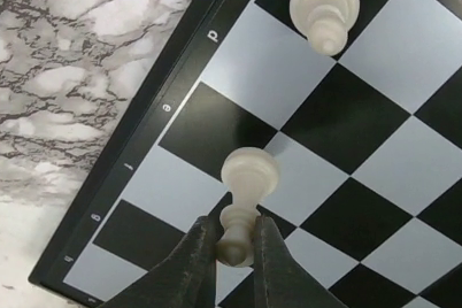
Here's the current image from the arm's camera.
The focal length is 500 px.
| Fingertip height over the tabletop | 5.5 cm |
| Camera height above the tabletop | 16.5 cm |
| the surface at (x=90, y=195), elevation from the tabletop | 1.6 cm |
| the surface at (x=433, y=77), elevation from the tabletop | 1.7 cm |
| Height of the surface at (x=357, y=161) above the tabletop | 1.7 cm |
